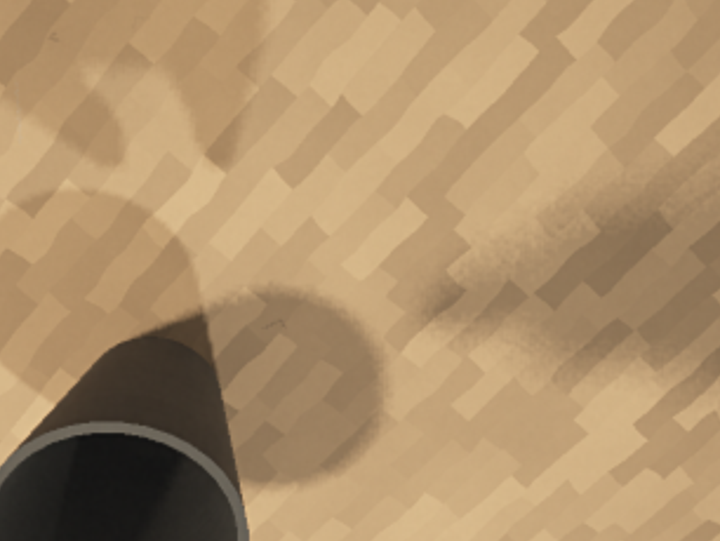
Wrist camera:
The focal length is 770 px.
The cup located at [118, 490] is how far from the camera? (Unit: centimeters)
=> about 25.7 centimeters
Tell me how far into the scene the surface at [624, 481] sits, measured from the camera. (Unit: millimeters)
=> about 311 millimeters
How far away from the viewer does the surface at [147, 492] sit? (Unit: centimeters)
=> about 26.0 centimeters
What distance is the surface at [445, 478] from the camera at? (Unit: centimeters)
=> about 30.0 centimeters
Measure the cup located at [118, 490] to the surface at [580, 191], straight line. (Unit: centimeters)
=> about 19.0 centimeters
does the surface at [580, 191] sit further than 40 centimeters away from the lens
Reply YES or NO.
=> NO
